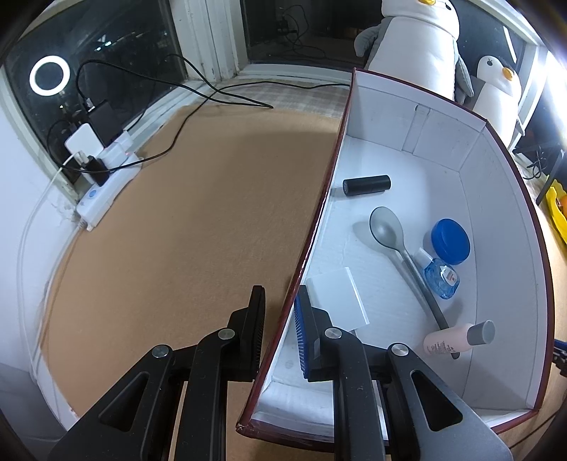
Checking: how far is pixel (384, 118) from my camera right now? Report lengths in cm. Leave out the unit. 22.5
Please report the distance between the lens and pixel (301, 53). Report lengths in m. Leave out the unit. 0.373
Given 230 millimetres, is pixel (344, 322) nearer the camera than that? yes
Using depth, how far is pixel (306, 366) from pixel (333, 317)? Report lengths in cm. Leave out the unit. 7.7
